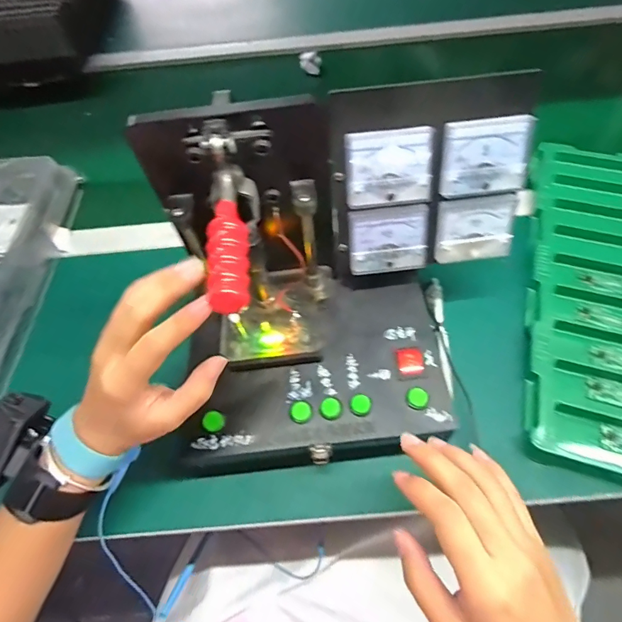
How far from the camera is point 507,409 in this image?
1.244ft

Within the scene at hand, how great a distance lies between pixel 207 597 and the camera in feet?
1.601

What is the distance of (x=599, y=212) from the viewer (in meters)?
0.463

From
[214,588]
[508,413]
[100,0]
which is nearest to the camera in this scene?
[508,413]

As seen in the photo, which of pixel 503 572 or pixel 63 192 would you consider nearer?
pixel 503 572

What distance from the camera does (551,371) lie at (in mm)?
371

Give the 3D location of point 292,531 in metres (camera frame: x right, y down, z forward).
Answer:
(-0.020, 0.262, 0.525)

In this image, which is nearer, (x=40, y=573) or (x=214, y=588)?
(x=40, y=573)

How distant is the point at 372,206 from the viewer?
0.327 meters

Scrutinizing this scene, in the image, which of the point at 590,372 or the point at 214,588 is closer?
the point at 590,372

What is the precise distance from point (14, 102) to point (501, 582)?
0.895 m

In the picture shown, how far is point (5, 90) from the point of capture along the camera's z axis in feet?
2.190

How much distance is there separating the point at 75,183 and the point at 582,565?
83.7 centimetres

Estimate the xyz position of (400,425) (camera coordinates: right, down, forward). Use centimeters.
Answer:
(7.1, 8.8, 33.0)

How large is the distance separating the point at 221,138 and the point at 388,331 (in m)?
0.221

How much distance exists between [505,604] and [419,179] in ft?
0.877

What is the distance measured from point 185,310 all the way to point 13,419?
16.8cm

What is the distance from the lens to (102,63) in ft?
2.418

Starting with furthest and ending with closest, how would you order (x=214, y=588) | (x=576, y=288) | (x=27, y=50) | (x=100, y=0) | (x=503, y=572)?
(x=100, y=0) → (x=27, y=50) → (x=214, y=588) → (x=576, y=288) → (x=503, y=572)

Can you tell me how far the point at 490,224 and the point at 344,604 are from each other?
437 millimetres

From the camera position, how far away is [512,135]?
0.994 ft

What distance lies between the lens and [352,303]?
1.274ft

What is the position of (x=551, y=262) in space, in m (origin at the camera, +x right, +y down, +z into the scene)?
(0.259, -0.054, 0.432)
